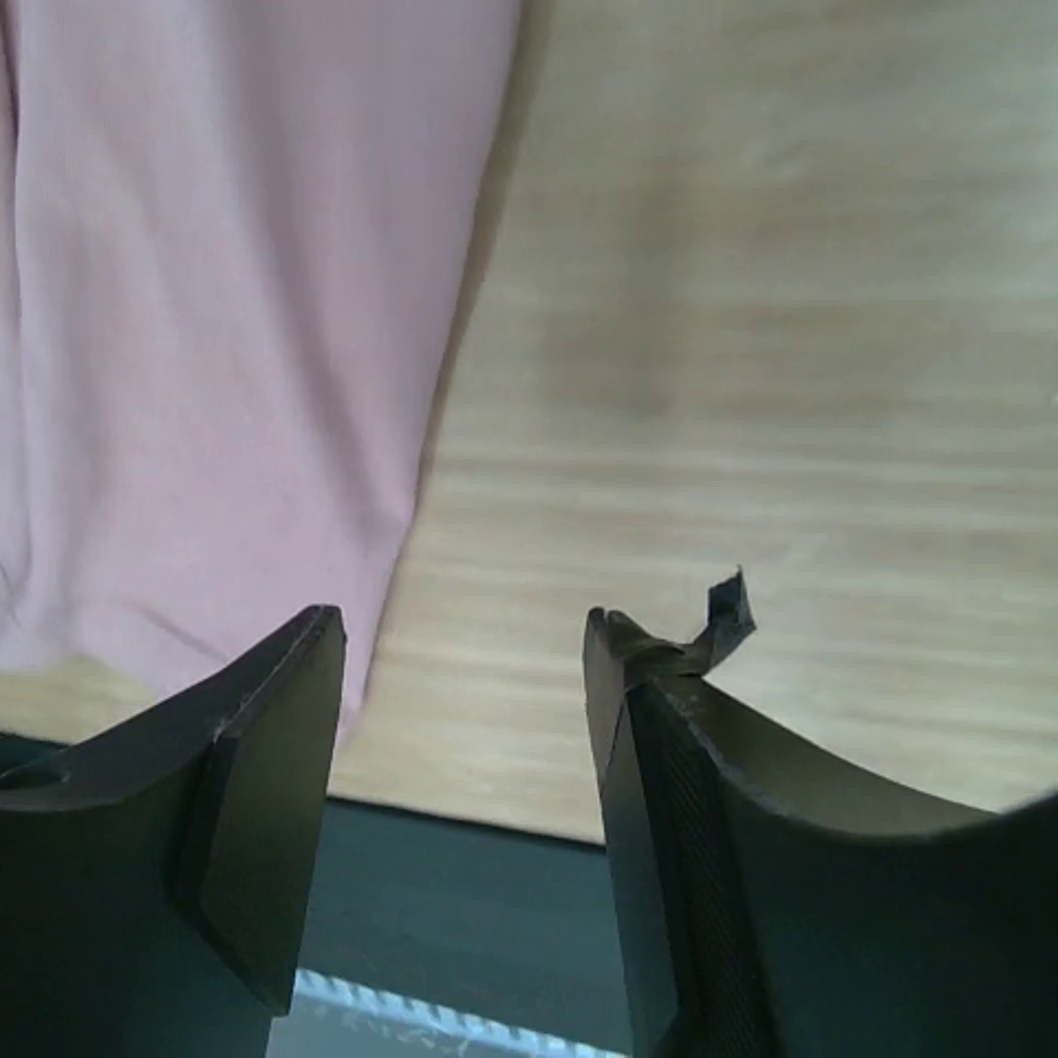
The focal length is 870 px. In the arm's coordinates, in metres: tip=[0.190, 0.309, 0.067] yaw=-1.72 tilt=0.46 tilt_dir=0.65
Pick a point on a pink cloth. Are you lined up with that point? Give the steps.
Pink cloth: pixel (117, 258)
Going straight down, the gripper lands at: (547, 486)
Offset right in the picture: about -0.101 m
Offset up in the picture: about 0.042 m
Picture right, in the arm's axes = (cos(yaw), sin(yaw)) = (cos(-1.72), sin(-1.72)) = (-0.149, -0.989)
Picture up, in the arm's axes = (-sin(yaw), cos(yaw)) = (0.989, -0.149)
Move = offset right * picture right + offset up * picture up = -0.101 * (-0.149, -0.989) + 0.042 * (0.989, -0.149) = (0.057, 0.094) m
Goal = tip + move = (0.190, 0.309) + (0.057, 0.094) = (0.247, 0.403) m
Length of the move = sqrt(0.057^2 + 0.094^2) = 0.110 m
Lined up (within 0.02 m)? 0.110 >= 0.02, so no
